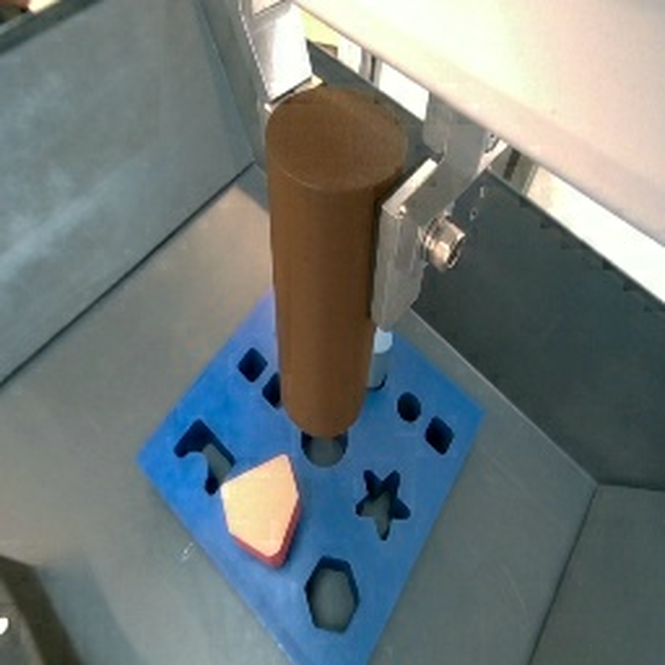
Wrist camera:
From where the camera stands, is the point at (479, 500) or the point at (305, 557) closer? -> the point at (305, 557)
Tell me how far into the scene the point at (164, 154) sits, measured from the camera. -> around 510 mm
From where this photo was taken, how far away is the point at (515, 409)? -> around 437 mm
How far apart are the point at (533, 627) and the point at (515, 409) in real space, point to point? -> around 158 mm
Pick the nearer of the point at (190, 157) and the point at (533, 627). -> the point at (533, 627)
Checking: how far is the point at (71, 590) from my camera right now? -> around 359 mm
